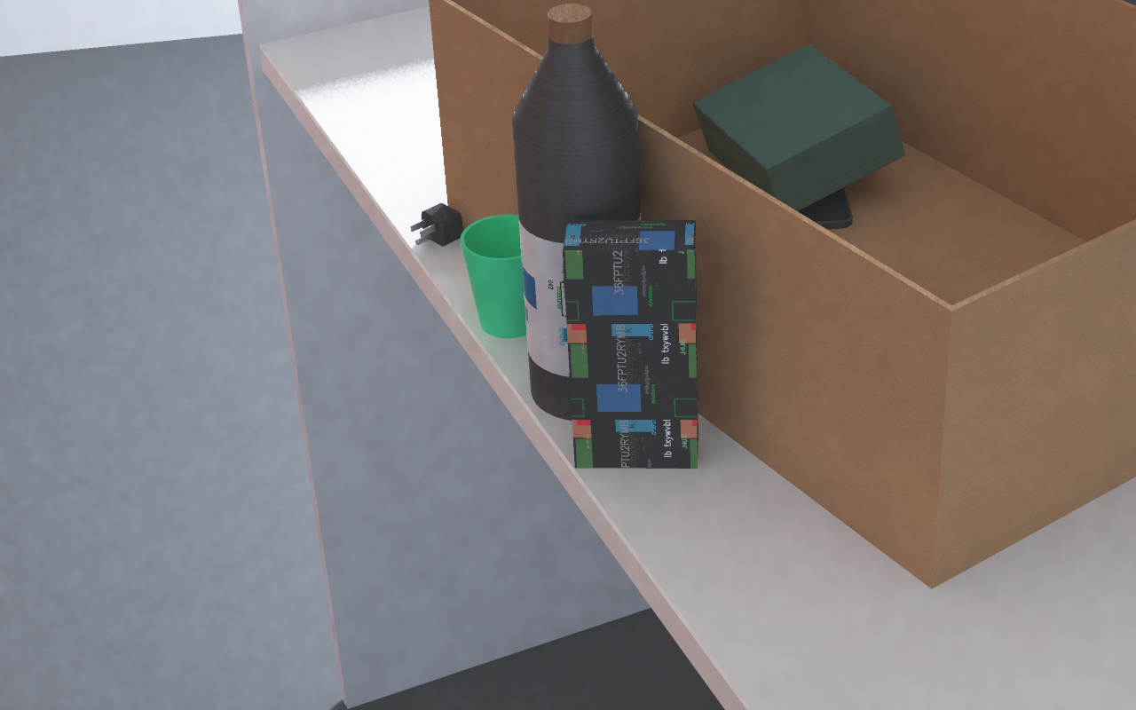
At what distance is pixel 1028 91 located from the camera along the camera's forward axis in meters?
1.686

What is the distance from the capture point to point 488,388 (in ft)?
7.976

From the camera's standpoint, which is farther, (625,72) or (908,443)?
(625,72)

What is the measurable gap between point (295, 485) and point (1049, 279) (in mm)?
1870

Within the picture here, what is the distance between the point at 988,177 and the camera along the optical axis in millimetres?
1767

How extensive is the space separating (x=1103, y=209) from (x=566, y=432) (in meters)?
0.493

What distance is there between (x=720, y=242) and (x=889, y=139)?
366 mm

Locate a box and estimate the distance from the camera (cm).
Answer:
(800, 128), 172.8 cm

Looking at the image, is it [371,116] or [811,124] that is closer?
[811,124]

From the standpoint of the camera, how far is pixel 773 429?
1446mm

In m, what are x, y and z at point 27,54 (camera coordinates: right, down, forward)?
(-1.117, -0.620, 4.226)

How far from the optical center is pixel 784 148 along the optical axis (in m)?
1.710

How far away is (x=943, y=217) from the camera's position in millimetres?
1734

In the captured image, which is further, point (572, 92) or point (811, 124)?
point (811, 124)

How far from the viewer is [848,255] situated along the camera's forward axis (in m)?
1.295

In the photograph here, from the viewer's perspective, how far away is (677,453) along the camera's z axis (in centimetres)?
146.4

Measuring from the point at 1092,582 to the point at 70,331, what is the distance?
2326 mm

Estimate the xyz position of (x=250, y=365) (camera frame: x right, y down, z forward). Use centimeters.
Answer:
(-50.4, 1.6, 325.2)
